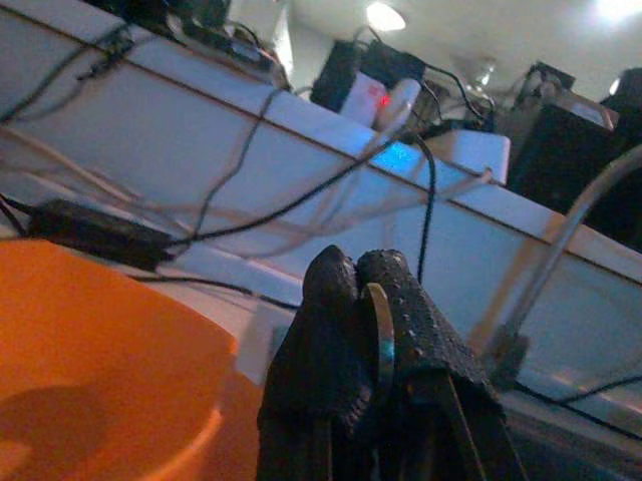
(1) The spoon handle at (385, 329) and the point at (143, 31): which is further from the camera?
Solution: The point at (143, 31)
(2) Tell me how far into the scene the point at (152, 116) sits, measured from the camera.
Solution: 17.3 inches
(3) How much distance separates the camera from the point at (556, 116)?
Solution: 22.1 inches
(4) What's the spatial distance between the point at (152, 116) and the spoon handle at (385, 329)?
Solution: 17.6 inches
